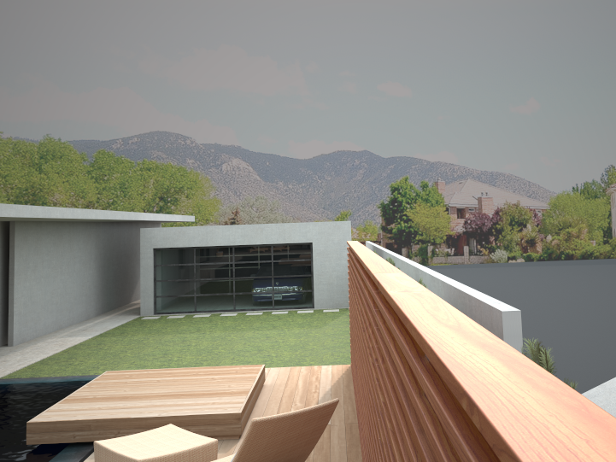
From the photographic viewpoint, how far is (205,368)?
9875mm

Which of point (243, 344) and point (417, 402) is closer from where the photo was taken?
point (417, 402)

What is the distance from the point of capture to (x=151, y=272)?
2493cm

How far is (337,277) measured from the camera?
2472cm

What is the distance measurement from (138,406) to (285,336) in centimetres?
1080

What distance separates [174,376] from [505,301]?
861 inches

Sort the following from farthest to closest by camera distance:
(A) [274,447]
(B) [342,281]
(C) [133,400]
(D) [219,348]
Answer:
(B) [342,281] → (D) [219,348] → (C) [133,400] → (A) [274,447]

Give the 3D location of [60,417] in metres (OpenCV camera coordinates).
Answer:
(-2.36, 1.76, 7.67)

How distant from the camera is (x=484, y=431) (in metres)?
0.96

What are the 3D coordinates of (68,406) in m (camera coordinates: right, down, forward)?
(-2.40, 1.76, 8.09)

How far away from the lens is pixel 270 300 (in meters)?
25.0

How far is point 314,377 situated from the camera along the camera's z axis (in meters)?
10.2

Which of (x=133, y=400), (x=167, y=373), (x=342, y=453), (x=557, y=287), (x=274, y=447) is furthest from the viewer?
(x=557, y=287)

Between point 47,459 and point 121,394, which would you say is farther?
point 121,394

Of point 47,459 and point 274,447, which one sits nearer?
point 274,447

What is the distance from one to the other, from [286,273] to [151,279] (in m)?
4.31

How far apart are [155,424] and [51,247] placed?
1507cm

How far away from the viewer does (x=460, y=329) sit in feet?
5.54

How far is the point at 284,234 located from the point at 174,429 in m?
18.0

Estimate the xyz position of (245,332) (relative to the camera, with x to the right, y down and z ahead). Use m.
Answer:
(-1.56, 2.55, 19.78)

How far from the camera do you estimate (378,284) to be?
3217 mm

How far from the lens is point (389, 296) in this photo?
257 cm
